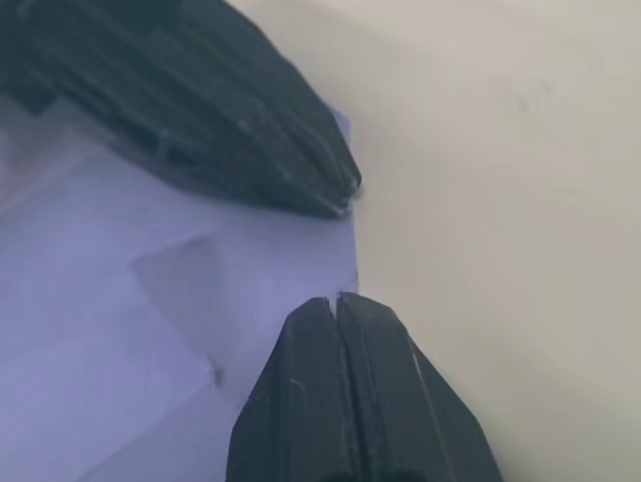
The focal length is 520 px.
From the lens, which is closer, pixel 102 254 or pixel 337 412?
pixel 337 412

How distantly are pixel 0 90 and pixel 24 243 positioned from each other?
0.032 metres

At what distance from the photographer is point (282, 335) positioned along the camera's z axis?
7.7cm

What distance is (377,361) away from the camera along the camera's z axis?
2.71 inches

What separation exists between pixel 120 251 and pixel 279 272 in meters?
0.033

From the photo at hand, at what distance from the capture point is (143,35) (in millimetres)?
95

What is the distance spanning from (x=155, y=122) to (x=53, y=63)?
0.022m

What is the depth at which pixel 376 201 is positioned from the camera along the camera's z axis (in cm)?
11.5

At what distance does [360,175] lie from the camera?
0.369ft

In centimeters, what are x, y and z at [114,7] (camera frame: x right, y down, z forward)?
(-3.8, -4.3, 9.4)

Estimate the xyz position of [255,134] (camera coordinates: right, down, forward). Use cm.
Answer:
(-1.2, -2.0, 9.8)

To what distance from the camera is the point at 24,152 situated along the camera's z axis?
121mm

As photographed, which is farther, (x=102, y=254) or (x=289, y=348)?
(x=102, y=254)

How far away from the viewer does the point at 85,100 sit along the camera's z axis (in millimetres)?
99

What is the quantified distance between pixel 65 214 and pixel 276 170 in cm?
4.9

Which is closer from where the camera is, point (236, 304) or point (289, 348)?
point (289, 348)

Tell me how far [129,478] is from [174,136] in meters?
0.061

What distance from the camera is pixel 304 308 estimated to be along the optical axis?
82 mm

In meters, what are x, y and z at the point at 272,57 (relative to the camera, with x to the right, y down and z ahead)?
(-0.010, -0.036, 0.104)

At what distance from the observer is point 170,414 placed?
0.088 metres

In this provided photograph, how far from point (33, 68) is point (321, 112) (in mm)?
57
